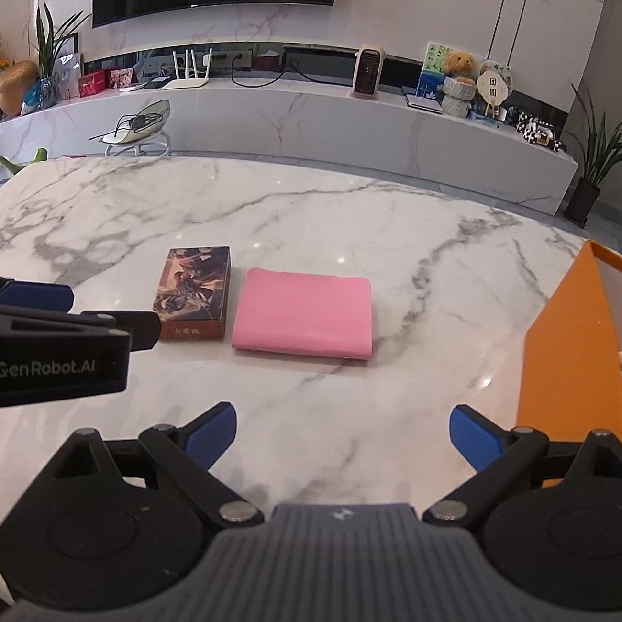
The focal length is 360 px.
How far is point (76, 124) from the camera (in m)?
1.215
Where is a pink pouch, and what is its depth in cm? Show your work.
Pixel: (285, 312)
Endpoints: (237, 307), (371, 320)
Apparent span = sqrt((371 - 237)^2 + (320 - 307)^2) = 135 px
Real span ≈ 9.9 cm
Depth = focal length * real span / apparent span = 360 * 9.9 / 135 = 26.4 cm
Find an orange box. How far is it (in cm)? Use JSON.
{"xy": [561, 383], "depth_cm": 20.0}
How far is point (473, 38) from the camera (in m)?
1.123
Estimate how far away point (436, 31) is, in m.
1.130
